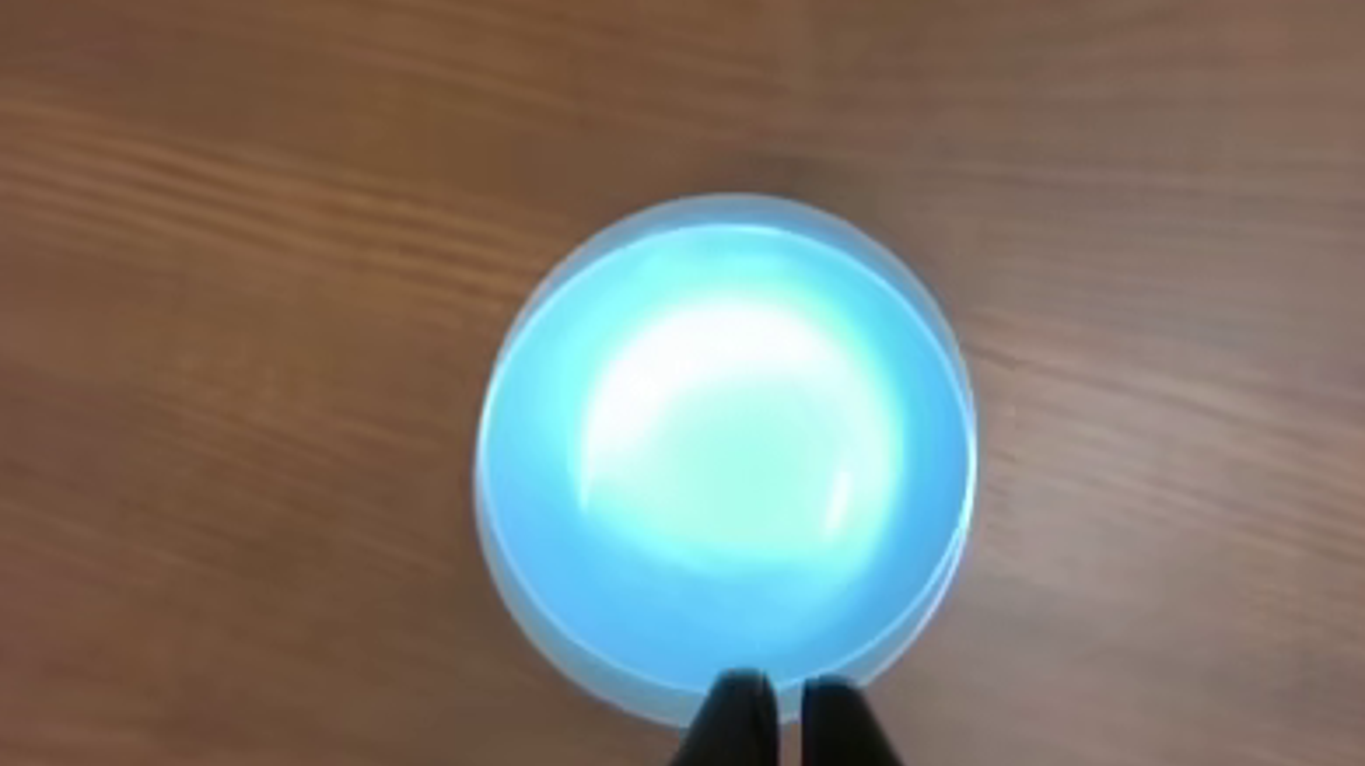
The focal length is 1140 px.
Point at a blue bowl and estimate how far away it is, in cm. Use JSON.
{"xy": [726, 470], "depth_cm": 31.7}
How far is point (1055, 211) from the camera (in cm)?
32.9
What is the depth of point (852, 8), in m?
0.344
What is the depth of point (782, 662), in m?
0.305
